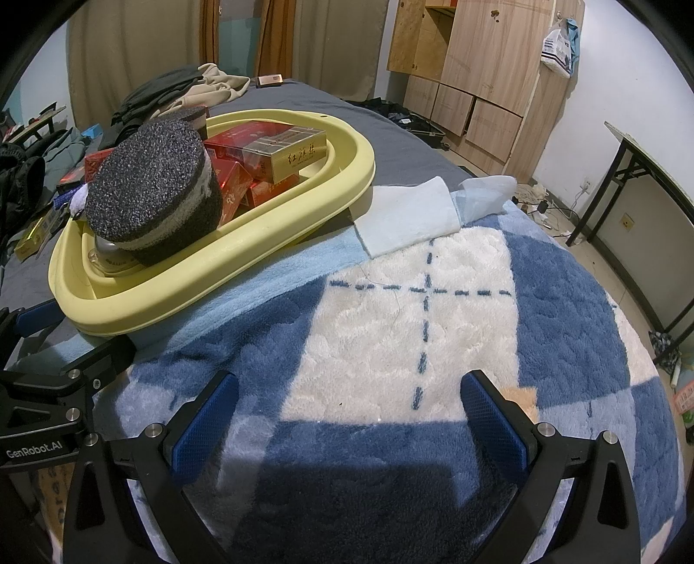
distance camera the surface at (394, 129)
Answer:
0.308 metres.
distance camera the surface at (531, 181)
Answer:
1.448 metres.
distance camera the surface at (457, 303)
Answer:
0.136 metres.
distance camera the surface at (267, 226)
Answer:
0.126 metres.
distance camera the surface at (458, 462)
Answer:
0.090 metres.
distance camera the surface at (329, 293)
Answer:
0.139 metres.
